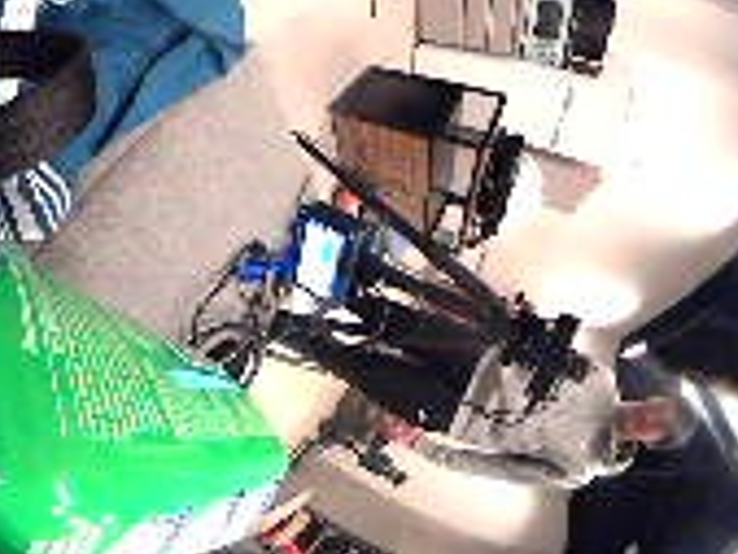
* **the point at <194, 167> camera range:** 28.1 cm.
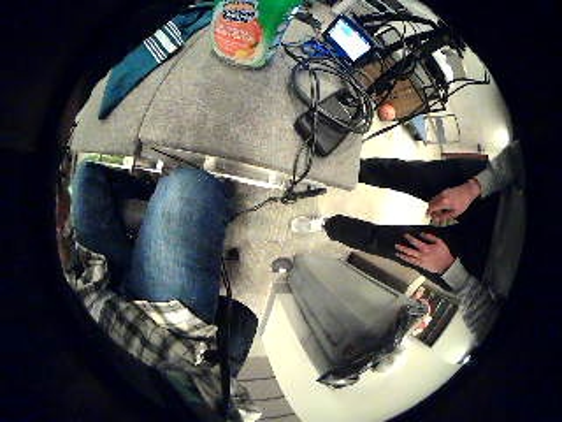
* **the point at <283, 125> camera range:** 17.2 cm.
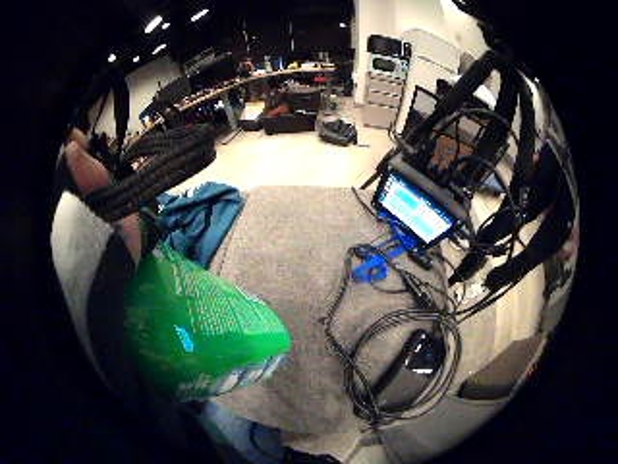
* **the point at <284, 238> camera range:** 24.4 cm.
